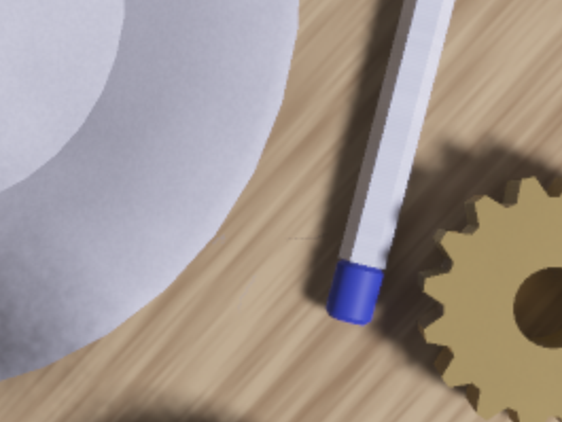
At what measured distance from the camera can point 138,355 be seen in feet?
0.716

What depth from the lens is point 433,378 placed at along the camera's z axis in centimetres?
21.6

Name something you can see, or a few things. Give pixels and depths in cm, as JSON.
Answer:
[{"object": "pencil", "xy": [414, 58], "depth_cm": 20.7}]

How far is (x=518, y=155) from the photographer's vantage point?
0.215 metres

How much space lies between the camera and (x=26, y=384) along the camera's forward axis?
21.9cm

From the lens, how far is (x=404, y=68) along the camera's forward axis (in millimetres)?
207
